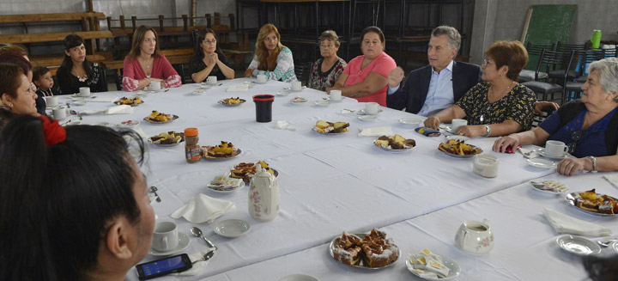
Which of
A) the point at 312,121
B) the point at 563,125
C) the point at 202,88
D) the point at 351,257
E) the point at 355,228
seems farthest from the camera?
the point at 202,88

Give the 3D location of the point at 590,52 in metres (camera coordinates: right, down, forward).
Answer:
(3.66, -1.14, 5.94)

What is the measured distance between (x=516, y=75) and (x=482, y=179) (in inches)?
46.1

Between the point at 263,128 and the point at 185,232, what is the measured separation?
4.20 feet

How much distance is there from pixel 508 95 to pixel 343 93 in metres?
1.59

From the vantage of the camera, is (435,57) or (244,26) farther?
(244,26)

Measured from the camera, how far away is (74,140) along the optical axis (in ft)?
2.50

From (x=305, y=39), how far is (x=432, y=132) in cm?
581

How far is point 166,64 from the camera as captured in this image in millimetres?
4336

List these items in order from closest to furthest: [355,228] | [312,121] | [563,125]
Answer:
[355,228] → [563,125] → [312,121]

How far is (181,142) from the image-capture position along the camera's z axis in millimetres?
2338

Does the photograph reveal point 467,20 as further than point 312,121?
Yes

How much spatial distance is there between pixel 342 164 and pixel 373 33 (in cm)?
219

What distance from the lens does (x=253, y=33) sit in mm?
9445

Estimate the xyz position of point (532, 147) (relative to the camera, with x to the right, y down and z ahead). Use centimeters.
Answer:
(111, 3, 226)

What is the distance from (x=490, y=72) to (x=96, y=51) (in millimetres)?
6915

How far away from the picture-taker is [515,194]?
66.4 inches

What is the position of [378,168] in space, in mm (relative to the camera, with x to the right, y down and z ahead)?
(297, 122, 1962)

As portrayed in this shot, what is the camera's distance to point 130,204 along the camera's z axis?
826mm

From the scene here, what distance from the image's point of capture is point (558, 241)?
132cm

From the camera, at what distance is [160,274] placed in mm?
1190

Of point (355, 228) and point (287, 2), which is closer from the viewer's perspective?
point (355, 228)

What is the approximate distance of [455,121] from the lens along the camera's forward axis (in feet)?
8.14
